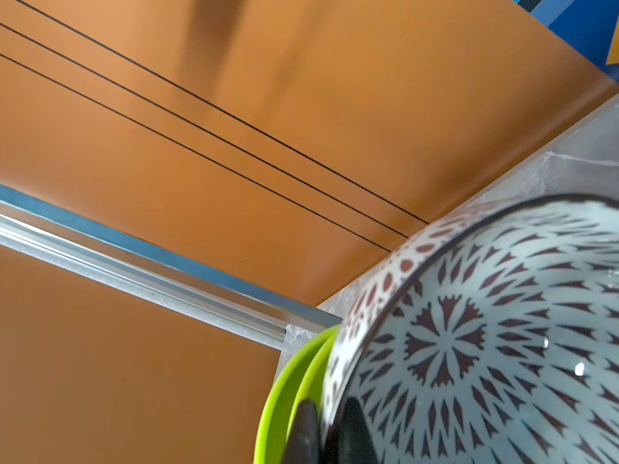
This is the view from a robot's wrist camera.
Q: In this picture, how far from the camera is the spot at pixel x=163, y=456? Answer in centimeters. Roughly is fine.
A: 60 centimeters.
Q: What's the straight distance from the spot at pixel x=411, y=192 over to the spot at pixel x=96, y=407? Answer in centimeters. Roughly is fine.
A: 55 centimeters.
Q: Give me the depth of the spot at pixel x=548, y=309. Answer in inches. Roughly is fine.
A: 5 inches.
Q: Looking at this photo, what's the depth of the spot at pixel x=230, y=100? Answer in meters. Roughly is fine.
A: 0.34 meters.
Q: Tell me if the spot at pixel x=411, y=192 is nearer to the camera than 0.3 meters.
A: No.
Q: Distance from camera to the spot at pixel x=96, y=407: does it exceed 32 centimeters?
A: Yes.
